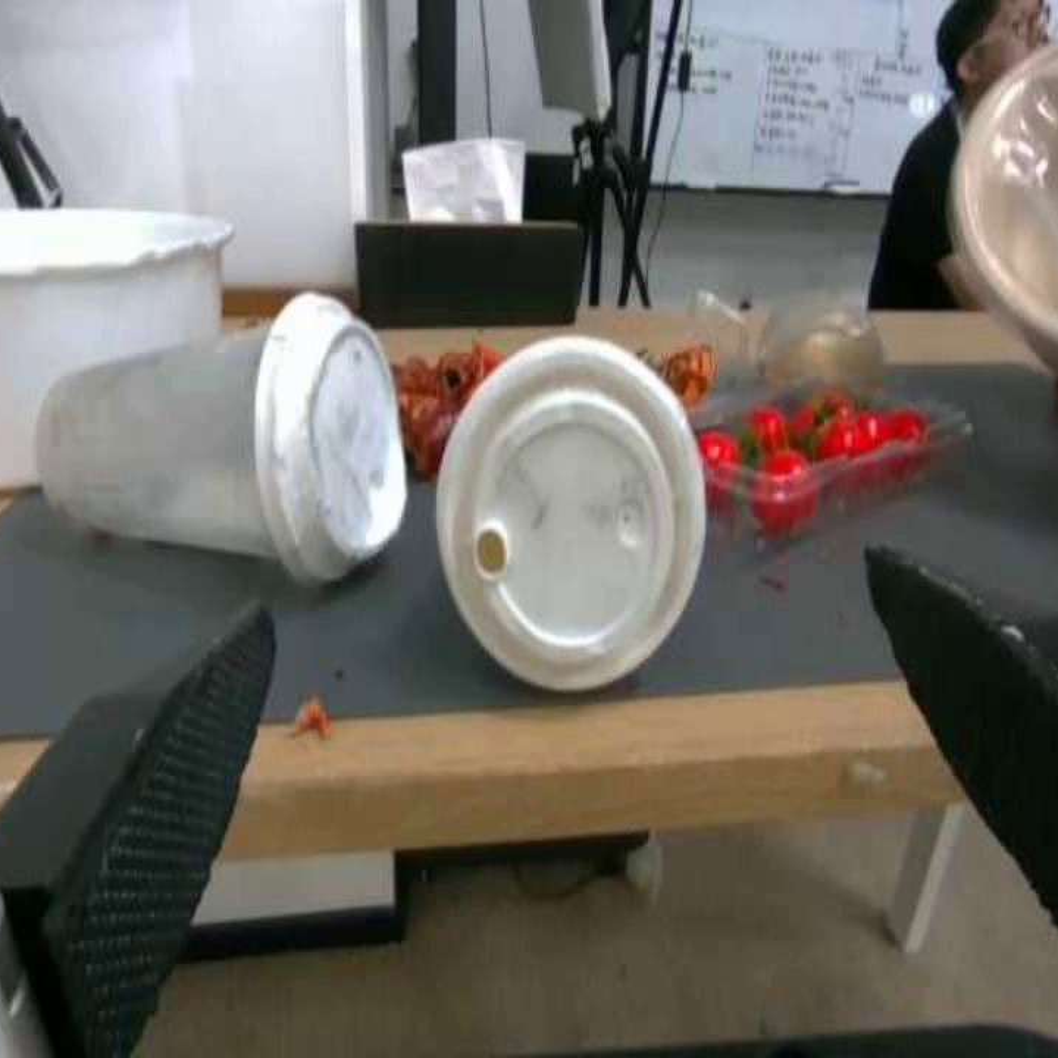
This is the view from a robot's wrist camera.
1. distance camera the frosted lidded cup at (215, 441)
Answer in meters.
0.270
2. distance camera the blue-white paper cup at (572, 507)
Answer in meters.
0.227
